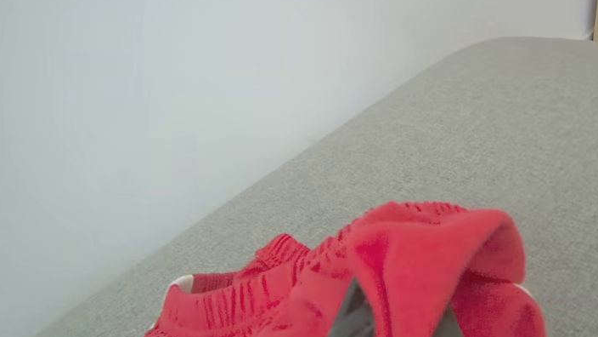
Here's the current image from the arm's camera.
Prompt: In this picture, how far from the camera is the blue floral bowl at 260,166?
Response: I can't spot any blue floral bowl.

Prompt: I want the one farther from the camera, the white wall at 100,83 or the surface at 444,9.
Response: The surface at 444,9

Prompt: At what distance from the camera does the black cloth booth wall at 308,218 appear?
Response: I don't see any black cloth booth wall in this image.

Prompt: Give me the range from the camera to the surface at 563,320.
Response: Approximately 15.3 cm

